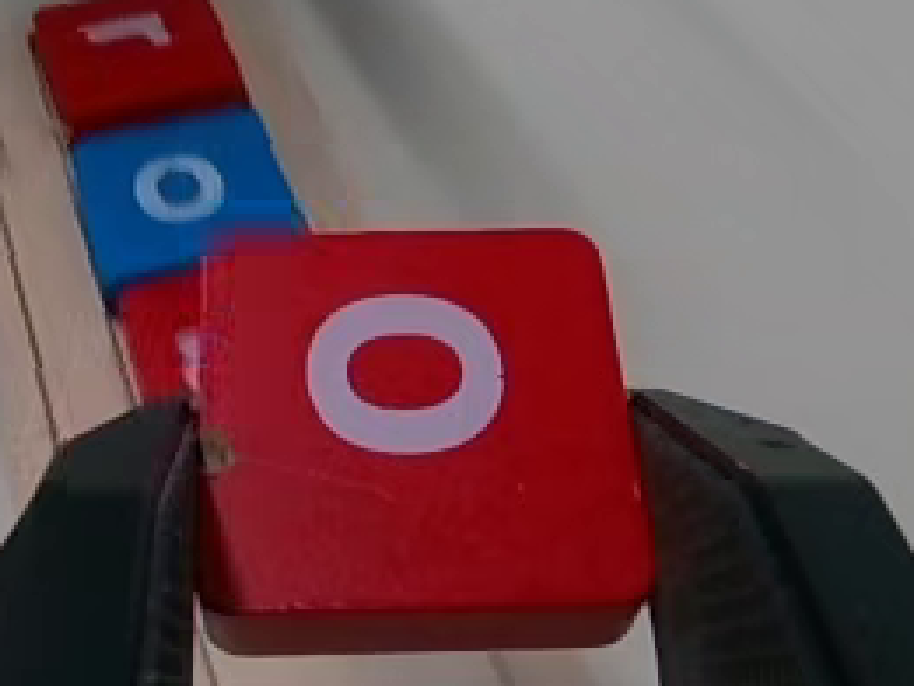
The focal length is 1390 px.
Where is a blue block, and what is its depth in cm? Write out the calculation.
Position in the image: (169, 187)
Endpoints: (84, 224), (270, 153)
Span in the image = sqrt((270 - 84)^2 + (224 - 153)^2) = 199 px
Physical span: about 3.1 cm
Depth = focal length * physical span / span in the image = 1390 * 3.1 / 199 = 21.7 cm
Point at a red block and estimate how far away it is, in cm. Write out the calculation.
Position in the image: (411, 397)
Endpoints: (209, 445), (632, 438)
Span in the image = sqrt((632 - 209)^2 + (445 - 438)^2) = 423 px
Physical span: about 2.9 cm
Depth = focal length * physical span / span in the image = 1390 * 2.9 / 423 = 9.5 cm
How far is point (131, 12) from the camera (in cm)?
24.0
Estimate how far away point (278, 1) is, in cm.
25.9
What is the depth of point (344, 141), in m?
0.23
